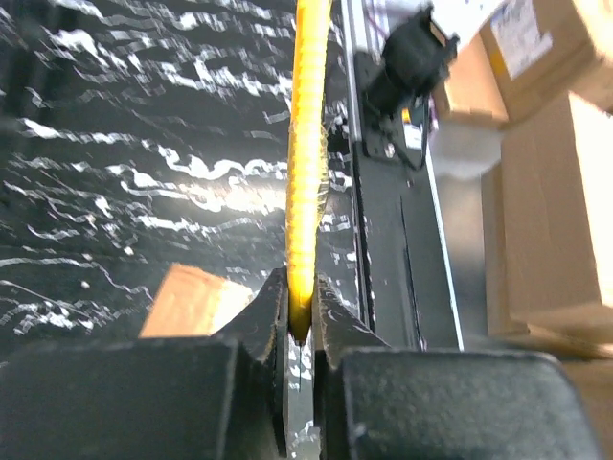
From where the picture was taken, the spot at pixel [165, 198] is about 40 cm away.
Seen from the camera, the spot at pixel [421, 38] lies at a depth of 44 cm.
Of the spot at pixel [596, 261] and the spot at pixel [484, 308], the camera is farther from the spot at pixel [484, 308].
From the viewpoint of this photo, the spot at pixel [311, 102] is 11 cm away.
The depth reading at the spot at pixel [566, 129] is 44 cm.
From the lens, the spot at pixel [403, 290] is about 47 cm away.
